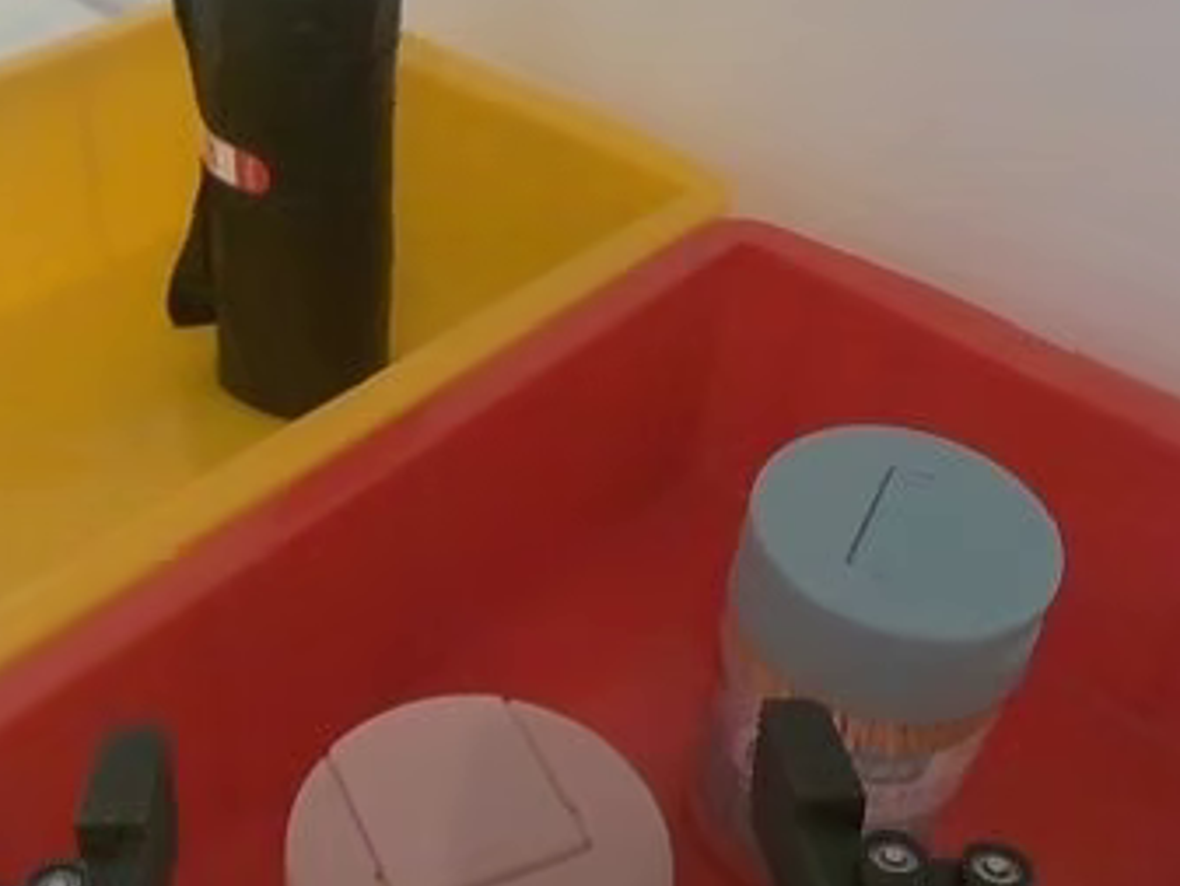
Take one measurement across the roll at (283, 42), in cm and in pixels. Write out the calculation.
Real size ≈ 4.6 cm
Edge pixels: (183, 42), (397, 42)
Size in pixels = 397 − 183 = 214 px
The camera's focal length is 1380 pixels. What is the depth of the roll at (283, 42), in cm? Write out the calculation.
Depth = focal length × real size / size in pixels = 1380 × 4.6 / 214 = 29.7 cm
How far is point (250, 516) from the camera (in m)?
0.236
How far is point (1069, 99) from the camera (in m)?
0.294
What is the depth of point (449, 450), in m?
0.259
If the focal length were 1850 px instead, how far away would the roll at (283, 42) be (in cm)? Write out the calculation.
Depth = focal length × real size / size in pixels = 1850 × 4.6 / 214 = 39.8 cm
